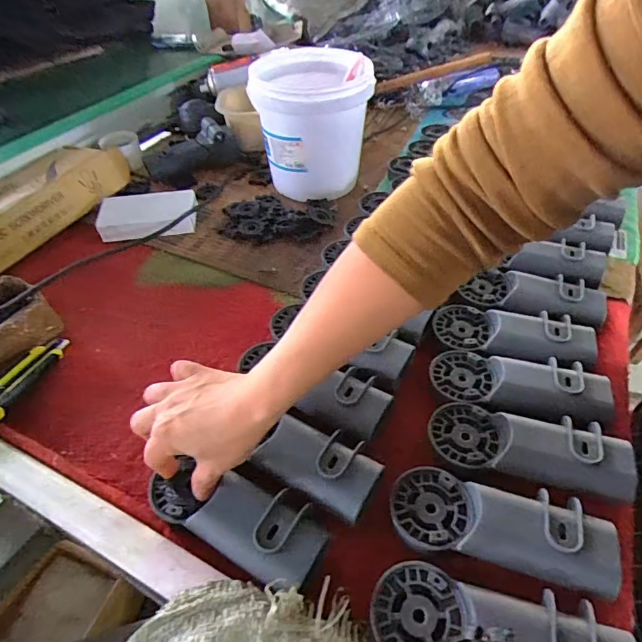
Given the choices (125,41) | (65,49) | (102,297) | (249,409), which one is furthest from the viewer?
(125,41)

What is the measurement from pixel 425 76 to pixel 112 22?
749mm

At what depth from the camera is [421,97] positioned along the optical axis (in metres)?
0.961

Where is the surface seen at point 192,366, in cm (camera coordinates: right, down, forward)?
(-10.9, 3.8, 38.1)

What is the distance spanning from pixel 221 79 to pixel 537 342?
28.95 inches

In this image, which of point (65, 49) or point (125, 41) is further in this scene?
point (125, 41)

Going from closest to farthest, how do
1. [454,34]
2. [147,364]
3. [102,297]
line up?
[147,364] → [102,297] → [454,34]

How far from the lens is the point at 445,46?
1231 mm

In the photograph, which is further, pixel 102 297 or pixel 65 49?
pixel 65 49

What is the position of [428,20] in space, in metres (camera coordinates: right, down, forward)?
(0.310, -0.866, 1.295)

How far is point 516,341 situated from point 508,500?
175 millimetres

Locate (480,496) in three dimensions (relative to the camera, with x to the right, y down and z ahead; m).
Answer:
(0.126, 0.139, 0.356)

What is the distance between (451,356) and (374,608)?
25.0cm

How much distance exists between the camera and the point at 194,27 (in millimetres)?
1362

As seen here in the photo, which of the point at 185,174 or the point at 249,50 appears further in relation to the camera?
the point at 249,50

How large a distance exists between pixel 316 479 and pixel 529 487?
17.8 centimetres

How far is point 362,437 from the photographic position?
1.329 ft

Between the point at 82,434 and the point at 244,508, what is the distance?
20.0cm

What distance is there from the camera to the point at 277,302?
57.6cm

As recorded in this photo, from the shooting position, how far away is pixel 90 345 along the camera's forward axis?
0.529 metres

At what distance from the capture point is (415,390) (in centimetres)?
47.7

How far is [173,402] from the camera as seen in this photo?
34.9 cm

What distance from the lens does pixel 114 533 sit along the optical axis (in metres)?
0.353
